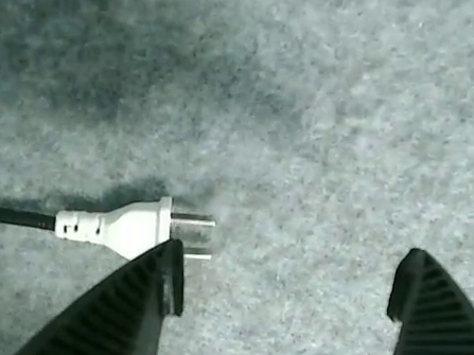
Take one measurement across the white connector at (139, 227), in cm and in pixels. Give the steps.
Actual size ≈ 5.3 cm
Opposite edges: (55, 229), (212, 227)
Apparent size = √((212 − 55)² + (229 − 227)²) = 157 px
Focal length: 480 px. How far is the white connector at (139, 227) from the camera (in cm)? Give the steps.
Distance from the camera = focal length × actual size ÷ apparent size = 480 × 5.3 ÷ 157 = 16.2 cm
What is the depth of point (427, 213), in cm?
16.9
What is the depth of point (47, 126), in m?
0.158
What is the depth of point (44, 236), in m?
0.167
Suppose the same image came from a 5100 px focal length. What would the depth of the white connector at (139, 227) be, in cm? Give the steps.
Distance from the camera = focal length × actual size ÷ apparent size = 5100 × 5.3 ÷ 157 = 172.2 cm
